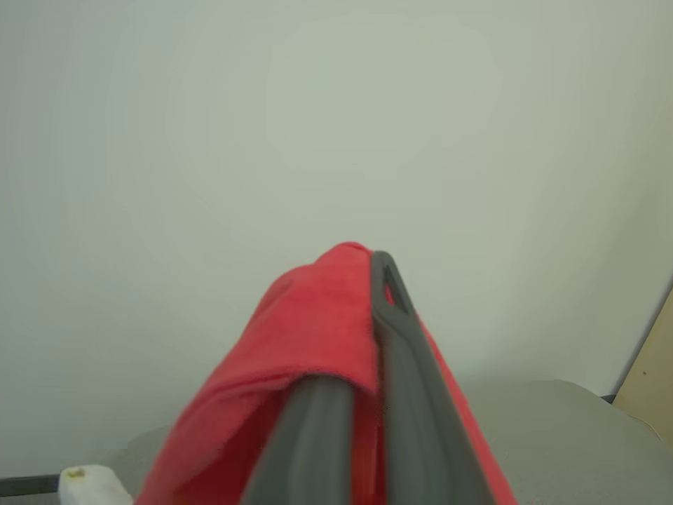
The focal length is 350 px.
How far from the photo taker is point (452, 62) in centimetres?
65.2

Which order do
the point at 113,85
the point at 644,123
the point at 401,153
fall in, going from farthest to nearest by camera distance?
the point at 644,123 → the point at 401,153 → the point at 113,85

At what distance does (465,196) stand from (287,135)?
39.1cm

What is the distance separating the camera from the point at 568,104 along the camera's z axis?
29.18 inches

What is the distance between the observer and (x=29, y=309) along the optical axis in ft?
1.954

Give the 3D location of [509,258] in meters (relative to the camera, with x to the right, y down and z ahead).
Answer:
(0.425, 0.012, 0.823)

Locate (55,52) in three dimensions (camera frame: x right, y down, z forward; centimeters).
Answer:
(-39.9, -28.4, 51.3)

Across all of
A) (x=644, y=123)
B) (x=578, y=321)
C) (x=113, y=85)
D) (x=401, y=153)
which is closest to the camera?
(x=113, y=85)

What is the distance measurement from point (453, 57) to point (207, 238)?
1.837 ft

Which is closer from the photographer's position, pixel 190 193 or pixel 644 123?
pixel 190 193

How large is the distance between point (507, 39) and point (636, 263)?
0.776m

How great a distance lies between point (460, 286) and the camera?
810 millimetres

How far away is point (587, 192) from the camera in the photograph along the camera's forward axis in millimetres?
828

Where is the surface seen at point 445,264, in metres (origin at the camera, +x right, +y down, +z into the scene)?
(0.253, 0.025, 0.781)

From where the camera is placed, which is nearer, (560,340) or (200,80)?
(200,80)

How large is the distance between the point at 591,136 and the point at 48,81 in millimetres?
1045

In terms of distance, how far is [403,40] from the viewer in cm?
62.0

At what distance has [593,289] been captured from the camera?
37.11 inches

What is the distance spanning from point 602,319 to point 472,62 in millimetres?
864

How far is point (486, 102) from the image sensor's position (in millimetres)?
696

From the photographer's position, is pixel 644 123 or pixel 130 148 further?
pixel 644 123

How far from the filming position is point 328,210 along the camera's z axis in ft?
2.220

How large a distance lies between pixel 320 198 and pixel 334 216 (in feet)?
0.147
